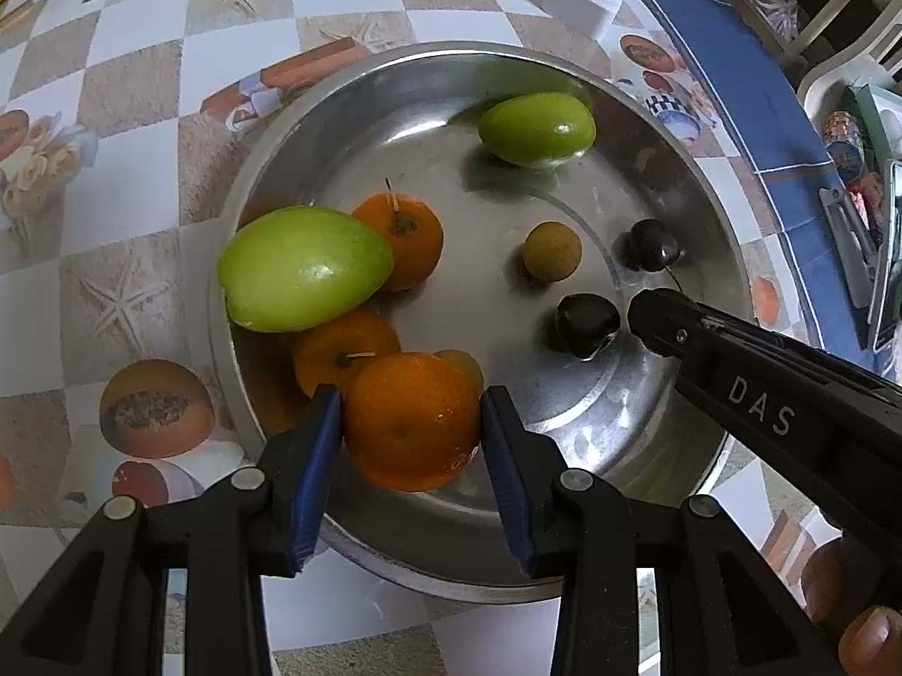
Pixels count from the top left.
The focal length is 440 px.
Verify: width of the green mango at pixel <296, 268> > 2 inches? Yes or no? No.
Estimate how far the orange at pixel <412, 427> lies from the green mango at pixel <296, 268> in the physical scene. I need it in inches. 2.1 inches.
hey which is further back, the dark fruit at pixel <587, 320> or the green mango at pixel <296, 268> The dark fruit.
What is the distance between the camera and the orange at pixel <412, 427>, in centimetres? 10.5 centimetres.
